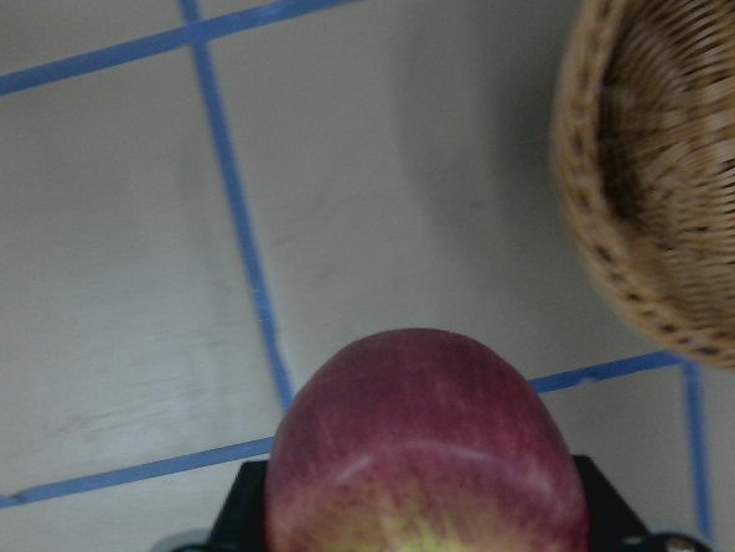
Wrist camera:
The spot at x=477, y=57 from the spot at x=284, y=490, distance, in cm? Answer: 25.9 centimetres
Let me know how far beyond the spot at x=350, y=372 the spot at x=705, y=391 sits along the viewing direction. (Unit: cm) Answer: 21.2 centimetres
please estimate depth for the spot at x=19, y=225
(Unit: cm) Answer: 32.5 centimetres
